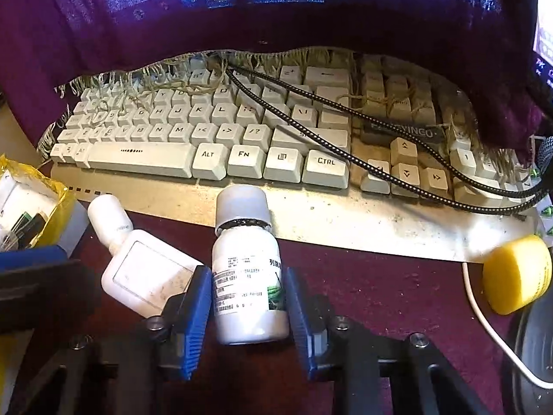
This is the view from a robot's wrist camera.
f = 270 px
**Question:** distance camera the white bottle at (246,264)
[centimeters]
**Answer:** 11.2 centimeters

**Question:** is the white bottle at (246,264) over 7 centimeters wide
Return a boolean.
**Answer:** false

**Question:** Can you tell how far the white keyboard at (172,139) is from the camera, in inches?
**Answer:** 7.1 inches

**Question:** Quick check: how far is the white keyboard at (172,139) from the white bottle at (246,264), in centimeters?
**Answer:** 11.3 centimeters

